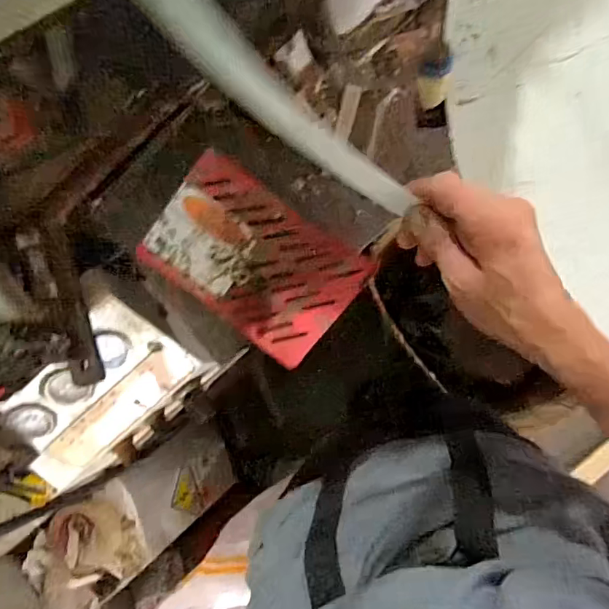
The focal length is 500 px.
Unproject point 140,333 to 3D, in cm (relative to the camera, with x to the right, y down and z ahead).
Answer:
(-20.4, 3.7, 62.3)

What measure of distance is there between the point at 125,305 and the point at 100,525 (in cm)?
42.8

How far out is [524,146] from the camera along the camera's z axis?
414mm

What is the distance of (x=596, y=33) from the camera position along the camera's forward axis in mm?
406

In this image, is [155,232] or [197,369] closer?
[155,232]

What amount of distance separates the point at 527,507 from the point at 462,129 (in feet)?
1.07

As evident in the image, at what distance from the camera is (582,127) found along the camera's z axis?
410 mm

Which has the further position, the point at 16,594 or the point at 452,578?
the point at 16,594

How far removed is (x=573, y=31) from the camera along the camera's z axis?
1.349 ft

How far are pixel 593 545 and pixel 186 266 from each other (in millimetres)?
436

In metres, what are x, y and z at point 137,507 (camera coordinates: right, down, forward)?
(-0.279, 0.339, 0.820)

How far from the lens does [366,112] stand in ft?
2.50

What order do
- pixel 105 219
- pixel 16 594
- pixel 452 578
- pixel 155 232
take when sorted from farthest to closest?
pixel 16 594
pixel 105 219
pixel 155 232
pixel 452 578

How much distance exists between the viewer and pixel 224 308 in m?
0.51

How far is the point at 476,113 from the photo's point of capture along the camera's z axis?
420 millimetres

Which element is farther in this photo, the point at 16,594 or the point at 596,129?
the point at 16,594

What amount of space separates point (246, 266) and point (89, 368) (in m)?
0.20

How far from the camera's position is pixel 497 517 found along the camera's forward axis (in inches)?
16.03

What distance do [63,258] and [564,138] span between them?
0.49m

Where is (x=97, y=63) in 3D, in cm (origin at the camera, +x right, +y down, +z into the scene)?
(-18.8, -21.8, 46.3)

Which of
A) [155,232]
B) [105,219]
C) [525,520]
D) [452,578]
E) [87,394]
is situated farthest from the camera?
[87,394]

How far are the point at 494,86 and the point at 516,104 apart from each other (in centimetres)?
2.5

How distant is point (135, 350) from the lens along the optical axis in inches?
24.68
